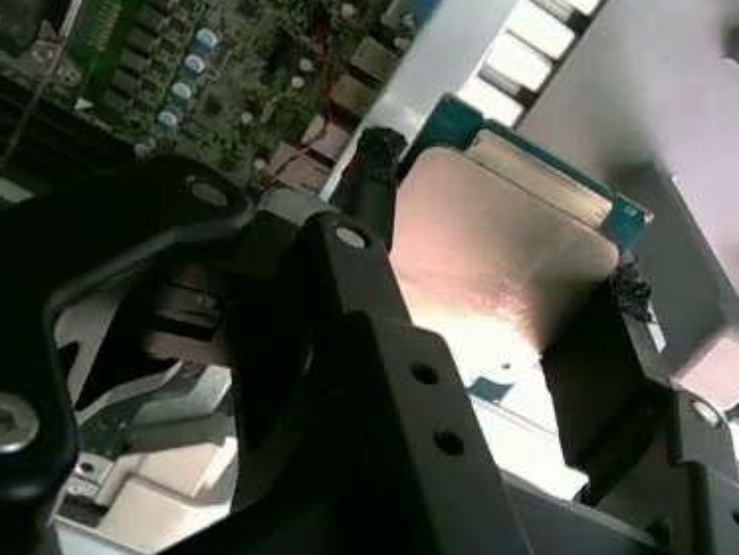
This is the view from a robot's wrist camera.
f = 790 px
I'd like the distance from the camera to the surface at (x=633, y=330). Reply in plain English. The surface at (x=633, y=330) has a depth from the camera of 5.2 inches.
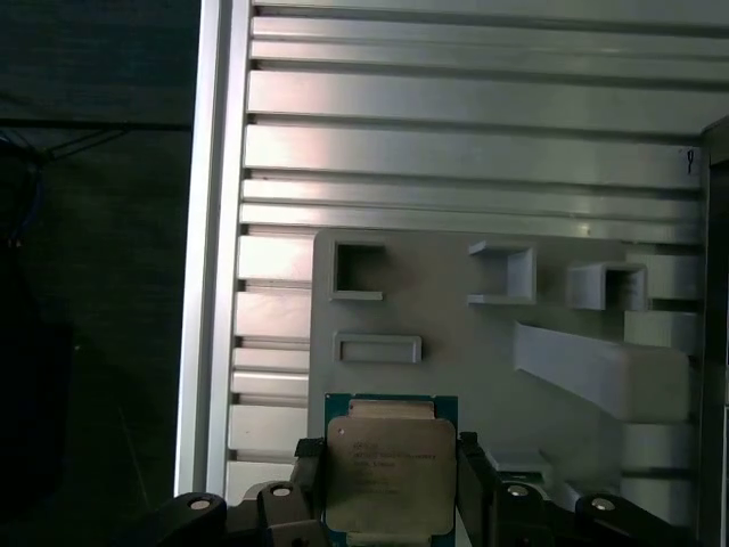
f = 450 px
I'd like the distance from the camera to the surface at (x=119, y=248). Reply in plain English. The surface at (x=119, y=248) has a depth from the camera of 46.5 inches.
